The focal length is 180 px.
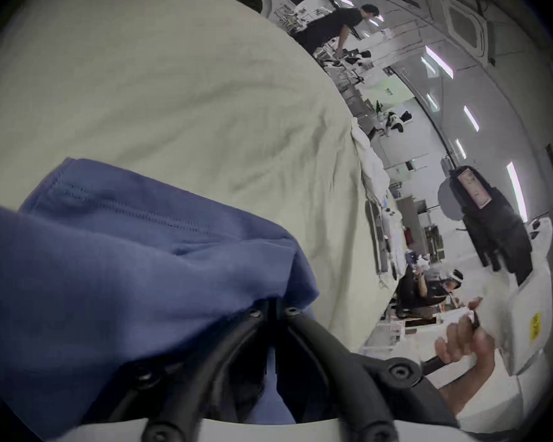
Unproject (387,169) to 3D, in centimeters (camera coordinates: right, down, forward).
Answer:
(298.0, -137.3, 413.6)

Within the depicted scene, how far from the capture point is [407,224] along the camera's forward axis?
2788 millimetres

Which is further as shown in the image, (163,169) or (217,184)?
(217,184)

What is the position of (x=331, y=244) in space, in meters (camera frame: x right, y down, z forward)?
(0.063, 0.027, 0.202)

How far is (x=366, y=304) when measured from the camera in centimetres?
25.6

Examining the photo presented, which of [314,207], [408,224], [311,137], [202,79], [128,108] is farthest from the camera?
[408,224]

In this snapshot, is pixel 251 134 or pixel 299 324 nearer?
pixel 299 324

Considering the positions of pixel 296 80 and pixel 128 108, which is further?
pixel 296 80

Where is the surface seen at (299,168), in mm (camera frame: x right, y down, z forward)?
(25, -56, 188)

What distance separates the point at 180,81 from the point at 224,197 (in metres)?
0.10

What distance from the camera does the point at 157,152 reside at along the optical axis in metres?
0.08

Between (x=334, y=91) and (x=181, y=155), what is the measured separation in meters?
0.80

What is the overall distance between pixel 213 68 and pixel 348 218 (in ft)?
0.83

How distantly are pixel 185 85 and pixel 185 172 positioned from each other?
8.1 cm

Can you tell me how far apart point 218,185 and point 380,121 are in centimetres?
438.5

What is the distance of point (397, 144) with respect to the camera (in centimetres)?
375.0

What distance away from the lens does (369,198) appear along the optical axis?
15.26 inches

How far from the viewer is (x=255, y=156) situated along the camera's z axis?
0.14 metres

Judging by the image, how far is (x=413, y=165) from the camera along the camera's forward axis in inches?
163.25

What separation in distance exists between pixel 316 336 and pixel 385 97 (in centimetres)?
558.4

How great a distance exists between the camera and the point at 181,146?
94mm

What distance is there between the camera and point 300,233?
16.6 cm

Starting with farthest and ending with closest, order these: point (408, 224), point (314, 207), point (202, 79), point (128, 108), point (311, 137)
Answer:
point (408, 224)
point (311, 137)
point (314, 207)
point (202, 79)
point (128, 108)
